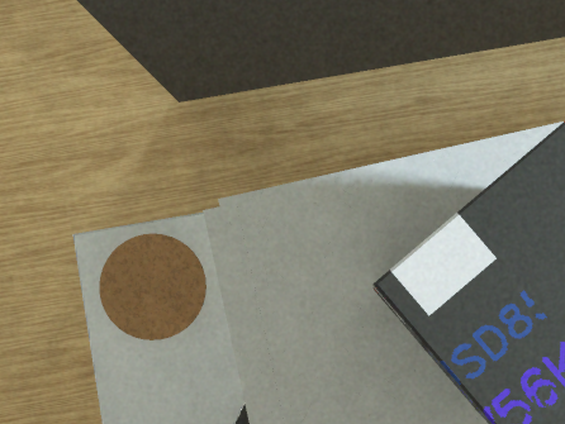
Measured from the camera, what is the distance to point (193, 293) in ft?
3.475

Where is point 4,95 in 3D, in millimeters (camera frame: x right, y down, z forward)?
(-506, -212, 2024)

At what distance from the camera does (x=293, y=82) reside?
6.496 feet

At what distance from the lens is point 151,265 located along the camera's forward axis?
106.5cm

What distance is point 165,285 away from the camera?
1062mm

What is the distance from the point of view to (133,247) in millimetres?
1067

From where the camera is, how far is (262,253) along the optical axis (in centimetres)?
47.8

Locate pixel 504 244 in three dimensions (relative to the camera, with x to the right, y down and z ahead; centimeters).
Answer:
(5.6, 0.8, 27.1)

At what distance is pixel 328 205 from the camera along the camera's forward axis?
0.477 meters

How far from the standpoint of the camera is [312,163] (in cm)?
196.7

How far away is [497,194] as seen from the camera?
0.892 feet
